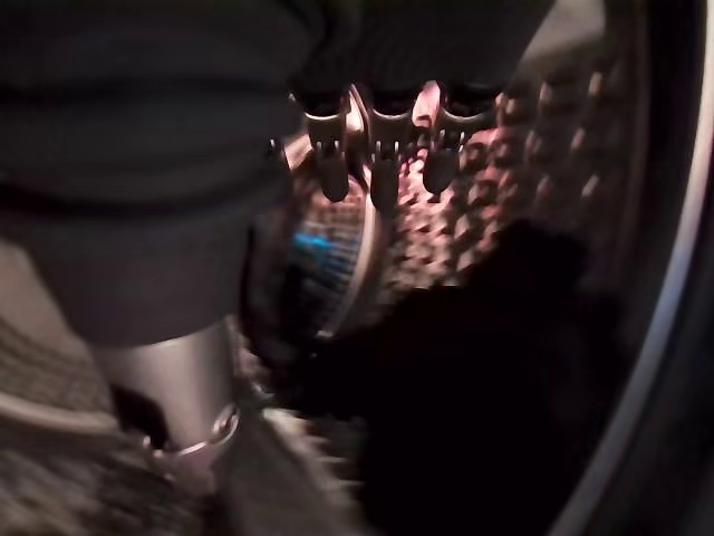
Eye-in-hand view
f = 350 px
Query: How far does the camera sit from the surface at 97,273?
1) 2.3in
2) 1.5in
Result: 1) 2.3in
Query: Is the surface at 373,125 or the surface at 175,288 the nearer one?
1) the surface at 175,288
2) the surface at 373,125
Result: 1) the surface at 175,288
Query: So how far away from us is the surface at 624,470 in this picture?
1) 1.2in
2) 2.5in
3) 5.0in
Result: 3) 5.0in
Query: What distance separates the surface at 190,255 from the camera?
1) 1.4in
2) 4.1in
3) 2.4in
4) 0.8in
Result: 3) 2.4in
